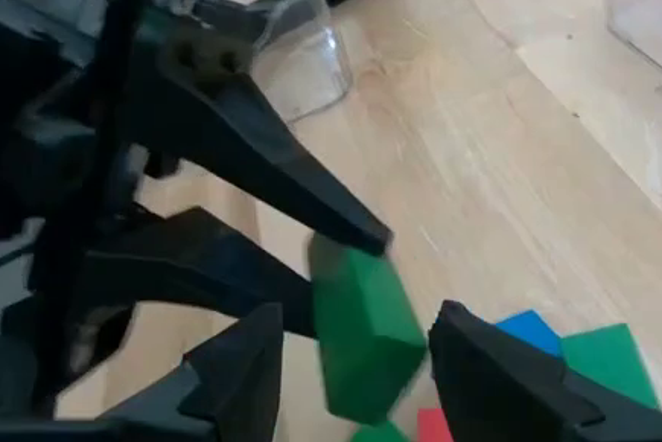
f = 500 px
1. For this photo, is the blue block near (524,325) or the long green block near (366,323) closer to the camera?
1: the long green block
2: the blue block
1
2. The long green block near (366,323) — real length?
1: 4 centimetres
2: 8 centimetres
1
